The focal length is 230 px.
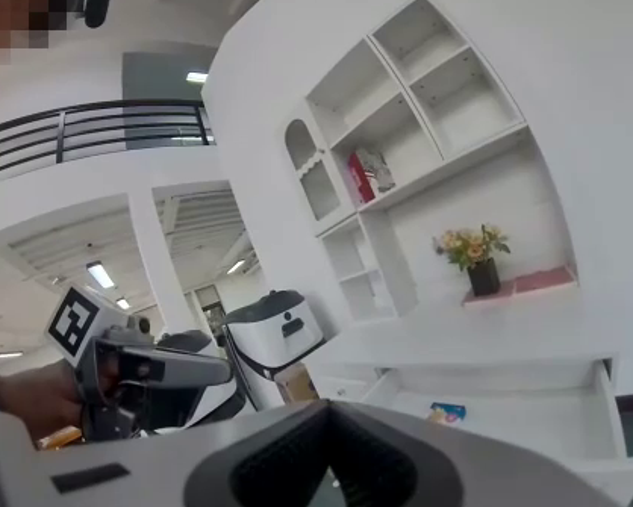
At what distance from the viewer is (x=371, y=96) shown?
1.051 metres

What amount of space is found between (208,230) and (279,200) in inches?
93.97

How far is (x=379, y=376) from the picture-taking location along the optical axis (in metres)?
0.619

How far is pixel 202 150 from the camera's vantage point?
87.21 inches

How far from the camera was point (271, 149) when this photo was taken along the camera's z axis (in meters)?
1.667

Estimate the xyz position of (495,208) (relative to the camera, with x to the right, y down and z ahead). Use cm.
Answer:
(70.3, -20.6, 76.4)

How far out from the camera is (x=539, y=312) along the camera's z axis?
0.442 meters

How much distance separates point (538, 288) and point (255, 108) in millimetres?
2103

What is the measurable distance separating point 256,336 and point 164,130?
2503 mm

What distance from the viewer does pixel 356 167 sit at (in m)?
1.017

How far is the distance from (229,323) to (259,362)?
0.321 meters

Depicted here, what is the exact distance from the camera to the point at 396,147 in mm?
1029

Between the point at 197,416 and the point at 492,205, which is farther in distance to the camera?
the point at 197,416

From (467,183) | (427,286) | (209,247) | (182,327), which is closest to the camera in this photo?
(467,183)

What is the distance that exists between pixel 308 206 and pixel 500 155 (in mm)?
888

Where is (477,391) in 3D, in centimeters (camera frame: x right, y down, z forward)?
(41.2, 34.2, 43.5)

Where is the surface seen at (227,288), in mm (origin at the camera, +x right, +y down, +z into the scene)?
(-2762, 1026, 6898)

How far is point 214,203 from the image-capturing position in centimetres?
286.0

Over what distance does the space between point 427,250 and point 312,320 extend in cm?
86.0

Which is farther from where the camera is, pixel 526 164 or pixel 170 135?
pixel 170 135

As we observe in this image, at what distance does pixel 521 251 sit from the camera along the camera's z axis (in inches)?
27.85

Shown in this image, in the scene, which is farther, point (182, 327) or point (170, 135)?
point (170, 135)

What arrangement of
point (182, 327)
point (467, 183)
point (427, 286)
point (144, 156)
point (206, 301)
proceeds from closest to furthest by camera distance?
1. point (467, 183)
2. point (427, 286)
3. point (182, 327)
4. point (144, 156)
5. point (206, 301)
